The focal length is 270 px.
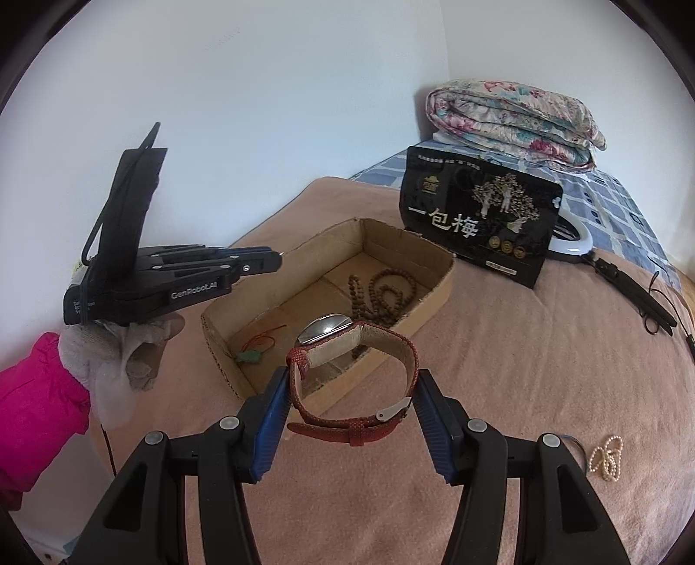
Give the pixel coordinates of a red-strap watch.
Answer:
(347, 347)

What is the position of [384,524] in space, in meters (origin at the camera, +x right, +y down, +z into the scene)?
(0.029, 0.182, 0.161)

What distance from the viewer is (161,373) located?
0.971ft

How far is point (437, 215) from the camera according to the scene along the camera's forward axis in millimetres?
363

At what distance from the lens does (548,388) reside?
0.705 feet

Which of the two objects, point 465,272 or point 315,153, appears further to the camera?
point 315,153

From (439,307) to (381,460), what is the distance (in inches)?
7.33

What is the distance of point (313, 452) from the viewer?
0.710ft

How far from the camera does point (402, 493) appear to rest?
18.0 cm

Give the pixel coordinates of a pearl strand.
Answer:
(607, 456)

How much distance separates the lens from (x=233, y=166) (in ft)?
1.421

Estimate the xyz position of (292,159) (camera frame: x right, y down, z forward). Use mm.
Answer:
(-129, -324, 539)

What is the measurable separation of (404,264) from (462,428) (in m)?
0.295

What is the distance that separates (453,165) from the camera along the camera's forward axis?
0.318m

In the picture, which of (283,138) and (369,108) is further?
(369,108)

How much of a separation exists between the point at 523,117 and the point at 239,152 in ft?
3.199

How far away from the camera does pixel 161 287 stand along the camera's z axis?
12.4 centimetres

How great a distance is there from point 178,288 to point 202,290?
1.6 centimetres

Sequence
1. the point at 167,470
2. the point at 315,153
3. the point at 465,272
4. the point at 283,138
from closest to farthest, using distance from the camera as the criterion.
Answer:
the point at 167,470 < the point at 465,272 < the point at 283,138 < the point at 315,153

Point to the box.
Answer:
[434,277]
